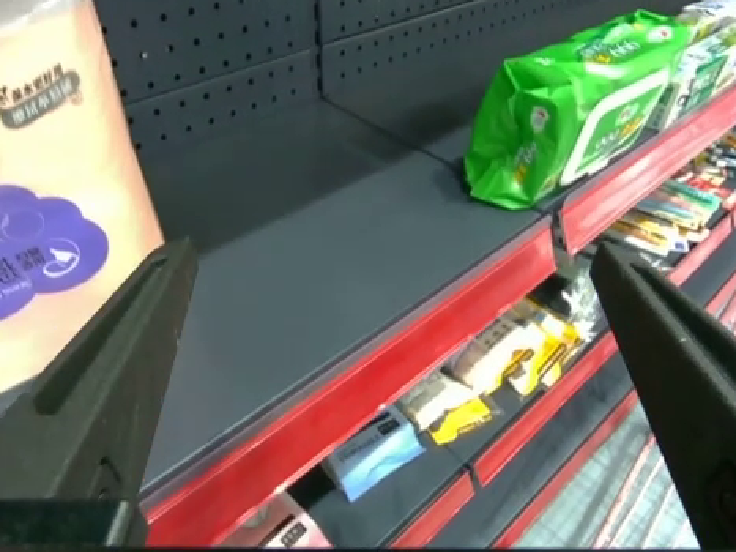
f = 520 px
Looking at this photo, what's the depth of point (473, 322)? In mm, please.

369 millimeters or so.

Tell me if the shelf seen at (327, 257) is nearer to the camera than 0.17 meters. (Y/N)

N.

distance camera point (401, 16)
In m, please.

Roughly 0.616 meters.

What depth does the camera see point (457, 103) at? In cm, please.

It's roughly 55.9 centimeters from the lens.

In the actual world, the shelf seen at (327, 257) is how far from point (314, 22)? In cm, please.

Somewhere around 30.1 centimeters.

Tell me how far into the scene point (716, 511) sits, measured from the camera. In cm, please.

8.2 centimeters.

